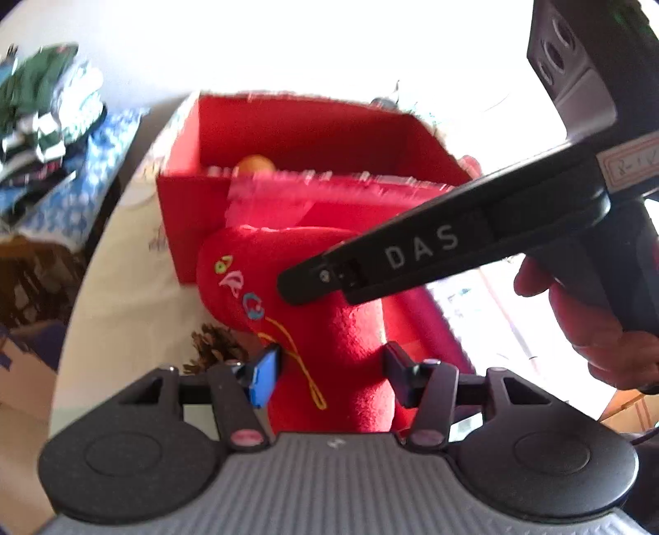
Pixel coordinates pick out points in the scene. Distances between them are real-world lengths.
The vector from the point at (576, 387) to the point at (358, 385) has a length of 366 mm.
Seen from the camera, the point at (375, 350) lies at a depth of 134 mm.
For the point at (304, 224) versus the point at (183, 47), closer to the camera is the point at (304, 224).
The estimated distance from the point at (364, 407) to the point at (183, 47) is 784 mm.
The actual distance between the point at (160, 283) and the point at (375, 350) is close to 246 mm.
Of the point at (364, 407) and the point at (160, 283), the one in front from the camera's view is the point at (364, 407).
The point at (358, 385) has a depth from the camera of 130 mm.
